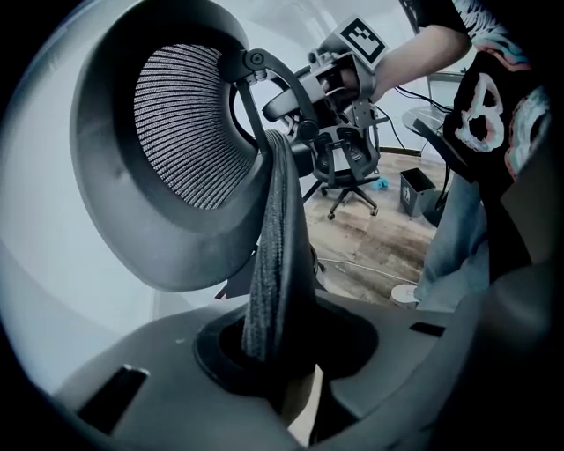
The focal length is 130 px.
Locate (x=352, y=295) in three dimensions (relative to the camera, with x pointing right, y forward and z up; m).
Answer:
(0.453, 0.744, -0.467)

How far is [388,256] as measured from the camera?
2.507 ft

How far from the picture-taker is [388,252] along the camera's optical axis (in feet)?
2.56

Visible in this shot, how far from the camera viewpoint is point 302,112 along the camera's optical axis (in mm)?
162

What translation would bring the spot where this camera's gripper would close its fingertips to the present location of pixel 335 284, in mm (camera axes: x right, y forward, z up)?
(363, 735, -369)

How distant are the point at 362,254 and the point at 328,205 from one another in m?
0.61

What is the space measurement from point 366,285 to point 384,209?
26.37 inches

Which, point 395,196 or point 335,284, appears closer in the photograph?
point 335,284

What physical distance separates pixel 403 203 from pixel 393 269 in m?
0.58

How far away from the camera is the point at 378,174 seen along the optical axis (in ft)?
3.98

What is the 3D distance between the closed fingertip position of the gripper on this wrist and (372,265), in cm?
94.4

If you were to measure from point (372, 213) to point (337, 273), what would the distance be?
1.919 ft

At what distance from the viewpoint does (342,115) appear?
163 mm

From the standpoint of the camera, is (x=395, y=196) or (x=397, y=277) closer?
(x=397, y=277)

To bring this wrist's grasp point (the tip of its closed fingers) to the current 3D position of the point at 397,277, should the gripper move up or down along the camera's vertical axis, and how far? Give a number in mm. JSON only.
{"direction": "down", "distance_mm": 290}

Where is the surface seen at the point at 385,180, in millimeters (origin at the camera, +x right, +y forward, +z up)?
(998, 1062, 422)

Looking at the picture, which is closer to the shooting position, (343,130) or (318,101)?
(318,101)

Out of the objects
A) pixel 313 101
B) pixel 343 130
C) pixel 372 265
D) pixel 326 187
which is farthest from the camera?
pixel 326 187

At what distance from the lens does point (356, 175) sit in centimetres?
77.3

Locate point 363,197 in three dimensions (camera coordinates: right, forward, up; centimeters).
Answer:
(70.1, 103.2, 22.5)

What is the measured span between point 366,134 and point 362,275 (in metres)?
0.89

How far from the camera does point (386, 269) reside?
728 millimetres

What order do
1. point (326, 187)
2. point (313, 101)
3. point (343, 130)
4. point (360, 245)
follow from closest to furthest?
point (313, 101) < point (343, 130) < point (360, 245) < point (326, 187)

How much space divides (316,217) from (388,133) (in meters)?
1.44

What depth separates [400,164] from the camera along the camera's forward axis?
1.14 metres

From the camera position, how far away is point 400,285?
2.046 ft
